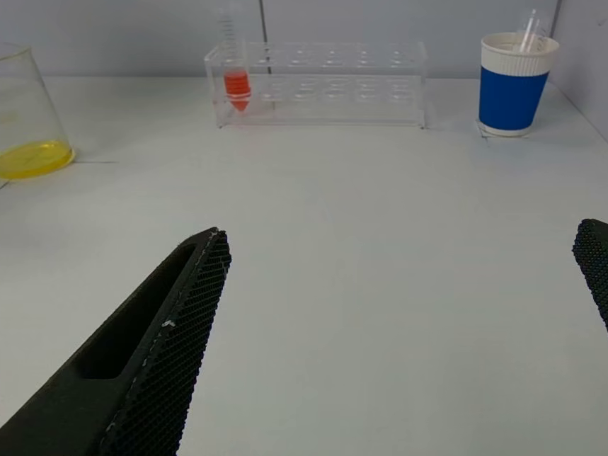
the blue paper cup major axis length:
4.4 in.
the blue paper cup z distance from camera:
17.8 in.
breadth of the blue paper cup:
2.5 in.
